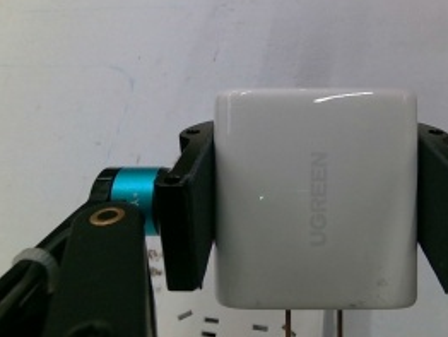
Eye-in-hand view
Prompt: How much is the width of the white UGREEN charger block?
Response: 4.9 cm

Prompt: Please compare the white UGREEN charger block and the white power strip and say which is nearer to the camera.
Response: The white UGREEN charger block

